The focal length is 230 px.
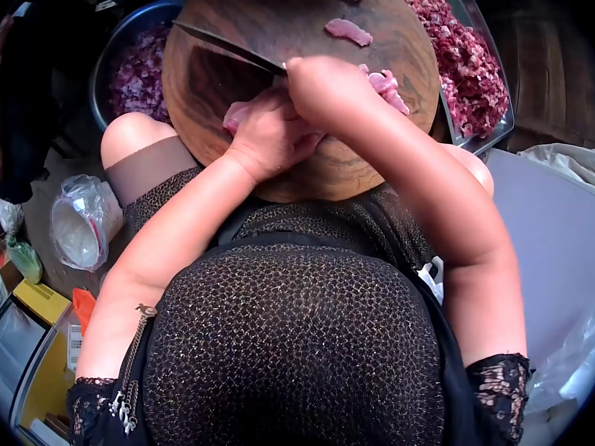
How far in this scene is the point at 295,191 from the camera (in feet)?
1.172

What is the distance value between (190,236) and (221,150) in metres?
0.151

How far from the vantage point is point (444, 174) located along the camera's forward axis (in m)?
0.171

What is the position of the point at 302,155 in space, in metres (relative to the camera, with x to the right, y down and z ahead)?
(0.007, -0.091, 0.298)

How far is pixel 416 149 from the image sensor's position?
176 millimetres

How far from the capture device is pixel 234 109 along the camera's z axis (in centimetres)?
28.9

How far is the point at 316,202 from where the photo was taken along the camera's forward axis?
0.367 metres

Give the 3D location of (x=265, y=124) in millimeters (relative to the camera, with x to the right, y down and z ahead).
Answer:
(-37, -117, 253)

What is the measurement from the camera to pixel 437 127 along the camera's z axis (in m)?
0.457

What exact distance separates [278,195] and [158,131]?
20.9 cm

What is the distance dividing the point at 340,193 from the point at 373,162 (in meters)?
0.173

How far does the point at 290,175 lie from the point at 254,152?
92 mm

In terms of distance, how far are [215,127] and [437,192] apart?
0.977 ft

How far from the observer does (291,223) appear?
30.8cm

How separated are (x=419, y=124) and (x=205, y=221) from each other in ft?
1.221

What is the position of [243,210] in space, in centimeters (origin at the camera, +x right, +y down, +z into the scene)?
(-8.3, -1.9, 34.6)

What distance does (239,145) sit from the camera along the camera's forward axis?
27.5 cm

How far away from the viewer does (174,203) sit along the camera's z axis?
245 millimetres
